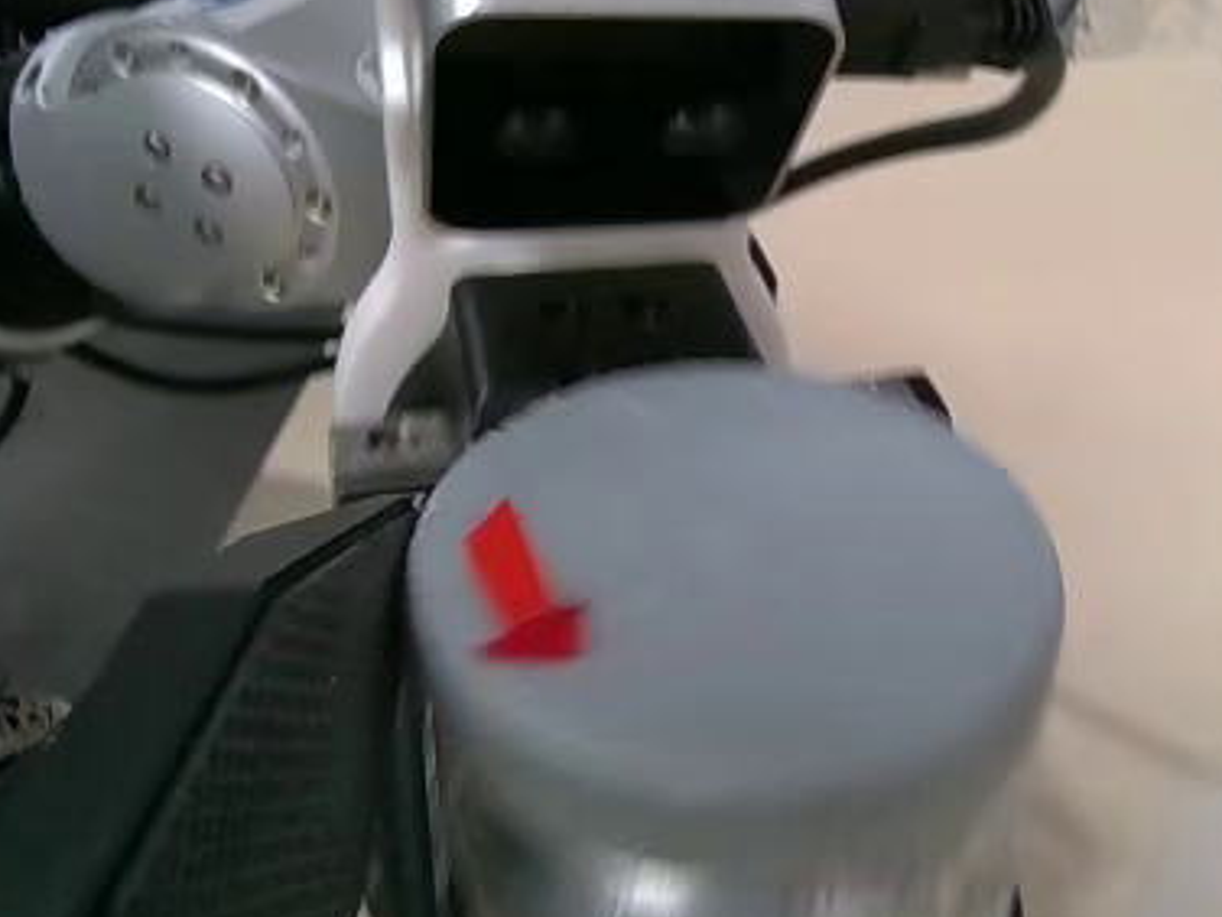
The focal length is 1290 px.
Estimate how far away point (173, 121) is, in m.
0.221
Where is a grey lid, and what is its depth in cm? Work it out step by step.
Pixel: (817, 586)
Opposite edges: (411, 611), (1061, 611)
Apparent span = 1061 - 411 = 650 px
Physical span ≈ 4.5 cm
Depth = focal length · physical span / apparent span = 1290 · 4.5 / 650 = 8.9 cm
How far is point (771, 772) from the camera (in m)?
0.077
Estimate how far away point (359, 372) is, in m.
0.162
